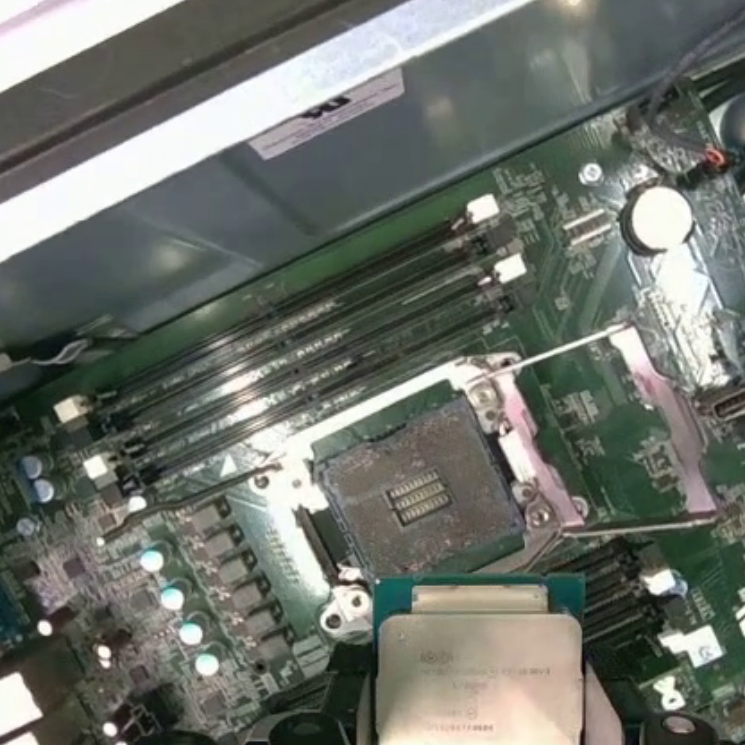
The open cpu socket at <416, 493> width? 5.6 cm.
